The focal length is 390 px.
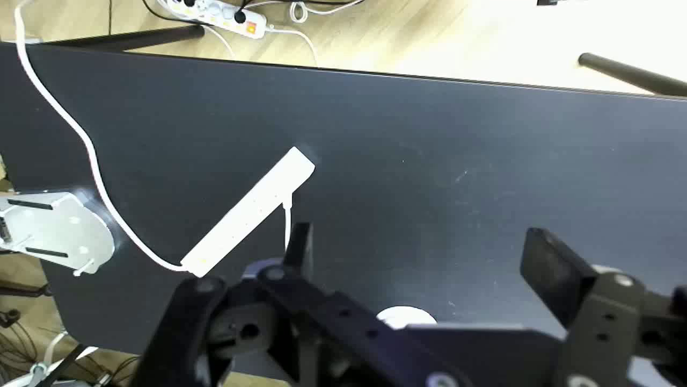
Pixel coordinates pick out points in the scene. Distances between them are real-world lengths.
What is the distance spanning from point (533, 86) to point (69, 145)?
778 mm

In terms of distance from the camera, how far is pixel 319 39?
136.9 cm

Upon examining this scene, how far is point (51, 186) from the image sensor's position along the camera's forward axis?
757mm

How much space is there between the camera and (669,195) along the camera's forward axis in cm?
58.1

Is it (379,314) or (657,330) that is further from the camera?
(379,314)

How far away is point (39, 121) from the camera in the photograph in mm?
695

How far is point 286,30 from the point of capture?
137.0 centimetres

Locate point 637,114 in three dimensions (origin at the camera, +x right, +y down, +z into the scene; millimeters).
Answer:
(400, -111, 539)

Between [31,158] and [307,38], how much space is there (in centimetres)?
91.8

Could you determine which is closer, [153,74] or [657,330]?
[657,330]

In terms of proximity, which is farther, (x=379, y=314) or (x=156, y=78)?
(x=379, y=314)

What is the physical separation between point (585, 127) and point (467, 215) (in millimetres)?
210

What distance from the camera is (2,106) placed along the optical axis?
2.277 ft

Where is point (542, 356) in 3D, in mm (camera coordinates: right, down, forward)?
(44, 36, 87)

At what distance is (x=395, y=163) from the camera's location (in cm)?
62.5

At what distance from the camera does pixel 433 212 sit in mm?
653

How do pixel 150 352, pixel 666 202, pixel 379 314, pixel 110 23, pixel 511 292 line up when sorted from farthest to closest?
pixel 110 23
pixel 379 314
pixel 511 292
pixel 666 202
pixel 150 352

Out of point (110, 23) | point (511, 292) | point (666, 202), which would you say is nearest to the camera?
point (666, 202)

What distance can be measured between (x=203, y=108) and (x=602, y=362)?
64.9cm

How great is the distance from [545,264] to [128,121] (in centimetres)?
70.1

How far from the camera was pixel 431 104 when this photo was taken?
22.66 inches

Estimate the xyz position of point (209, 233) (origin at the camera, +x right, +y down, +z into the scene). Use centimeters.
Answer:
(-24.5, 6.8, 70.9)

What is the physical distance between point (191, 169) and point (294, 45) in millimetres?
854
